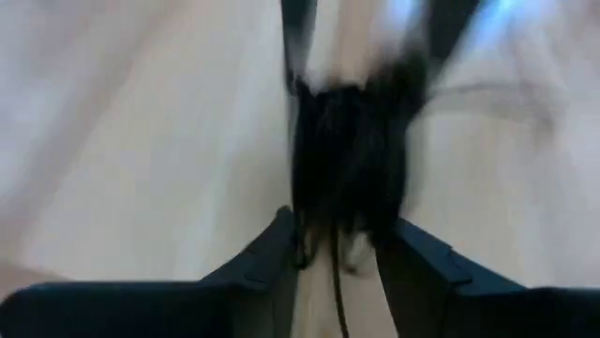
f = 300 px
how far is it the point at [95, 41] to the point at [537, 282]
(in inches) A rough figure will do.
9 in
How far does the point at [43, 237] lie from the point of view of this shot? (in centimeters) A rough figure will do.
10 cm
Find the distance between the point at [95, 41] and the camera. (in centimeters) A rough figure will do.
15 cm
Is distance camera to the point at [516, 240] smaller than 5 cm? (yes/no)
no
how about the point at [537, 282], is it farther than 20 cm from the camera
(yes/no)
no
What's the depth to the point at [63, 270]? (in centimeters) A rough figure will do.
10 cm
